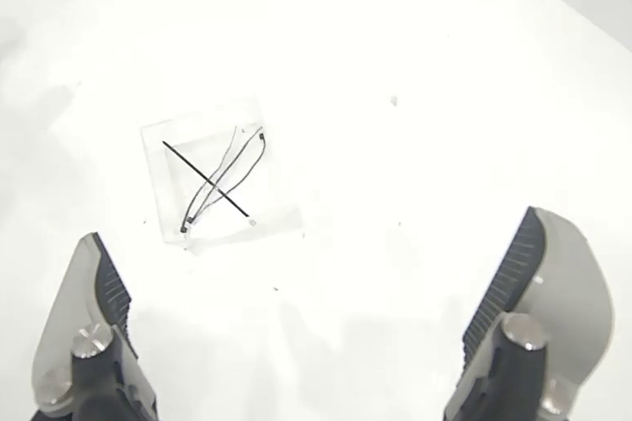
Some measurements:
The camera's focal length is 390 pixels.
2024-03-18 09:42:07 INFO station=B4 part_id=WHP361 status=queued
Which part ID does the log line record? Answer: The log line records part ID WHP361.
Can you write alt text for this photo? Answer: A gripper's two open fingers point toward a clear square container holding thin dark strips on a white surface.
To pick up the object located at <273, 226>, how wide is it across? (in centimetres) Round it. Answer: Just about 11 cm.
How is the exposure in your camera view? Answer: Very bright, with washed-out whites.
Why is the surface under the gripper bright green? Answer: It isn't green; it's white.
